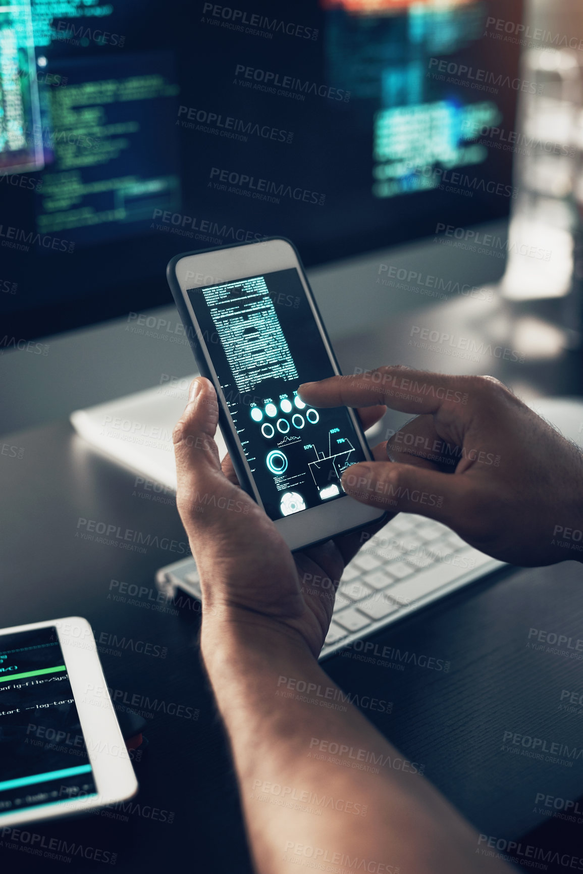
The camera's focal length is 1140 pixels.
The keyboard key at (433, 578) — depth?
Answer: Depth: 56.4 cm.
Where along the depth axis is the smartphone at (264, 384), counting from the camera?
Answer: Its depth is about 56.1 cm.
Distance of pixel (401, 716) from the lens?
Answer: About 49.3 cm from the camera.
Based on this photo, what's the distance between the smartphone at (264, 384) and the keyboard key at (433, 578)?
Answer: Close to 12.7 cm.
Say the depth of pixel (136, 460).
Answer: Approximately 67.8 cm.
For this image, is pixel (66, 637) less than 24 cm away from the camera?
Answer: no
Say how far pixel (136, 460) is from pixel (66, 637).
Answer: Around 18.7 cm.
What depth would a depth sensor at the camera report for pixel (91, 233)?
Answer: 62.4 cm or so.
